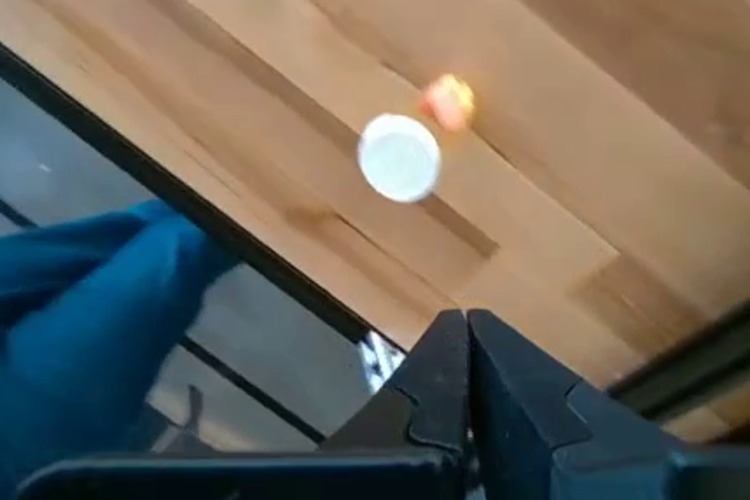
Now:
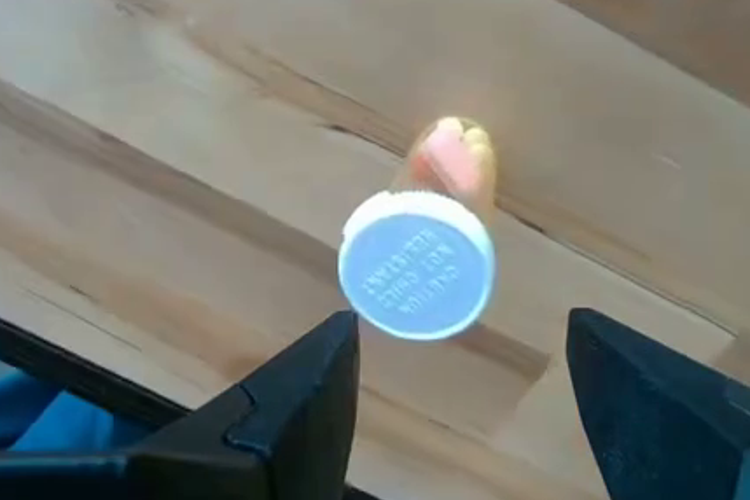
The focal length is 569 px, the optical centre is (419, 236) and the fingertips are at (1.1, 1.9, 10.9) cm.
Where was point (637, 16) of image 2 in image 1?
[581, 31]
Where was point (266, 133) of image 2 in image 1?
[340, 59]
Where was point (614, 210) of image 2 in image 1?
[548, 150]
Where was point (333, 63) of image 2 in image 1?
[390, 23]
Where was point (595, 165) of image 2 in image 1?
[539, 119]
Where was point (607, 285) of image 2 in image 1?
[538, 200]
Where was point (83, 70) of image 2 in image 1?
out of view
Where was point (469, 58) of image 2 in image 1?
[472, 37]
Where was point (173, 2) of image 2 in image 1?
out of view
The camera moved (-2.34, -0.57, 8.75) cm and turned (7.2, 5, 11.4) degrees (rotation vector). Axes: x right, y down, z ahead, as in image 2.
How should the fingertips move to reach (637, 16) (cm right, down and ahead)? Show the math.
Match in image 1: (581, 31)
Lens distortion: small
Corrected for the turn = (581, 31) rotated by (-7.2, -5, -11.4) degrees = (490, 90)
Disparity in x = 490 - 637 = -147 px
Pixels from centre = 490 - 419 = 71 px
Depth = (focal length * move right - pixels from centre * move ahead) / disparity = (569 * (-2.34) - 71 * 8.75) / (-147) = (-1331.46 - 621.25) / (-147) = -1952.71 / (-147) = 13.3 cm
Right of the camera = (x - centre x) * depth / focal length = (637 - 419) * 13.3 / 569 = 5.1 cm
Down from the camera = (y - centre y) * depth / focal length = (16 - 236) * 13.3 / 569 = -5.1 cm
From the fingertips = (right, down, depth) - fingertips = (5.1, -5.1, 13.3) - (1.1, 1.9, 10.9) = (4.0, -7.0, 2.4) cm
Between the fingers? no
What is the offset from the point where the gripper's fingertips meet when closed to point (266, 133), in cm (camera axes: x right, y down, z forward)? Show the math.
Match in image 1: (340, 59)
Lens distortion: small
Corrected for the turn = (340, 59) rotated by (-7.2, -5, -11.4) degrees = (266, 156)
Disparity in y = 156 - 133 = 23 px
Pixels from centre = 156 - 236 = -80 px
Depth = (focal length * move down - pixels from centre * move ahead) / disparity = (569 * (-0.57) - (-80) * 8.75) / 23 = (-324.33 - (-700)) / 23 = 375.67 / 23 = 16.3 cm
Right of the camera = (x - centre x) * depth / focal length = (266 - 419) * 16.3 / 569 = -4.4 cm
Down from the camera = (y - centre y) * depth / focal length = (133 - 236) * 16.3 / 569 = -3.0 cm
From the fingertips = (right, down, depth) - fingertips = (-4.4, -3.0, 16.3) - (1.1, 1.9, 10.9) = (-5.5, -4.9, 5.4) cm
Between the fingers? no
